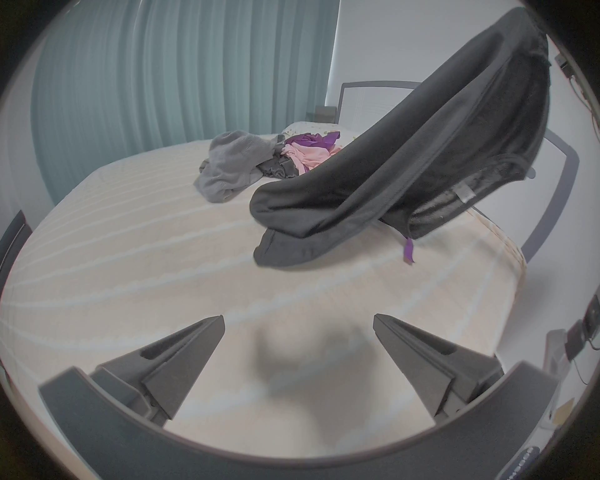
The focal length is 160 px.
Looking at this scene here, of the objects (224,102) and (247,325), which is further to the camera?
(224,102)

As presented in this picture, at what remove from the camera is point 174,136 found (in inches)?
39.77

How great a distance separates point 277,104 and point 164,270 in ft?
5.226

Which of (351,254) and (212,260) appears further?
(351,254)

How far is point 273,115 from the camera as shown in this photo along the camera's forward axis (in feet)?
4.043

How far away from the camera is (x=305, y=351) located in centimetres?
13.8

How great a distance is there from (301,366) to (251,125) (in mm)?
1621

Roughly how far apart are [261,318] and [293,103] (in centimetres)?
171.9

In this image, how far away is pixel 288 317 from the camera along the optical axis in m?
0.163

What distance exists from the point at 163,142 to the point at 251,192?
1442 millimetres

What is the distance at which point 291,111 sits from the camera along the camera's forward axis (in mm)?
1273

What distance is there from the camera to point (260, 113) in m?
1.166

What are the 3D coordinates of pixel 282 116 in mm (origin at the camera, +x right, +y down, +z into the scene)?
(-155, -1148, 1269)

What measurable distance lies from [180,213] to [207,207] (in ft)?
0.186

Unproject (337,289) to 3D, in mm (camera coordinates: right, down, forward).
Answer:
(48, 62, 193)

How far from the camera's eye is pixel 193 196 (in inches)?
12.74

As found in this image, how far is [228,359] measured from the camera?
0.124 metres

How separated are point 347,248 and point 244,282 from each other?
16.0cm

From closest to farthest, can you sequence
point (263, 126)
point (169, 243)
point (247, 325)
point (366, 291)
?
point (247, 325)
point (366, 291)
point (169, 243)
point (263, 126)

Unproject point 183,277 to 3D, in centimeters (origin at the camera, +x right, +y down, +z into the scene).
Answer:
(-15.1, 4.9, 18.2)

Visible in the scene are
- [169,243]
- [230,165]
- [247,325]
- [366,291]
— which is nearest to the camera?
[247,325]

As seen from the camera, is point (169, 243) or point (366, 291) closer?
point (366, 291)

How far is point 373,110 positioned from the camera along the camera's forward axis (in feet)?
2.516
